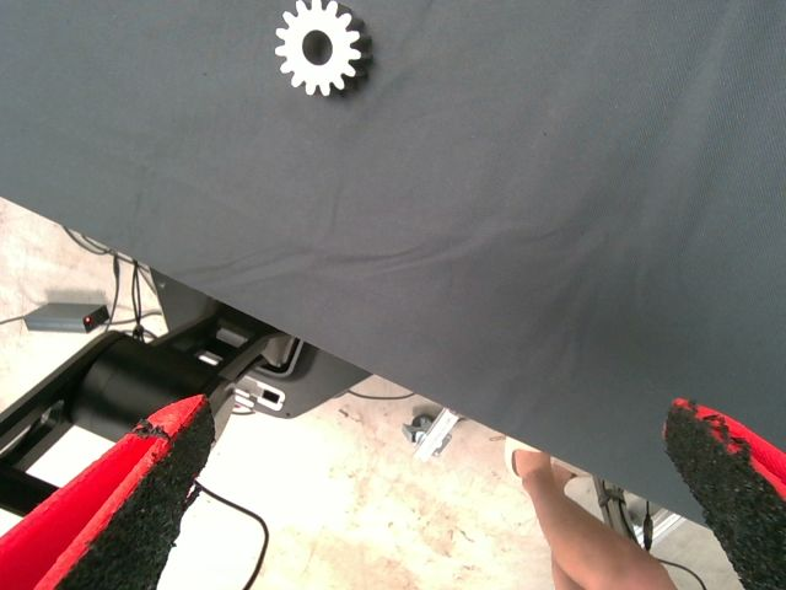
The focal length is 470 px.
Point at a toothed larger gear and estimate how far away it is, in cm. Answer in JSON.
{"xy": [334, 21], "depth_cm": 21.0}
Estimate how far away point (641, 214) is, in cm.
24.5
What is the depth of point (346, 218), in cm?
27.5
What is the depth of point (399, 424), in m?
1.780
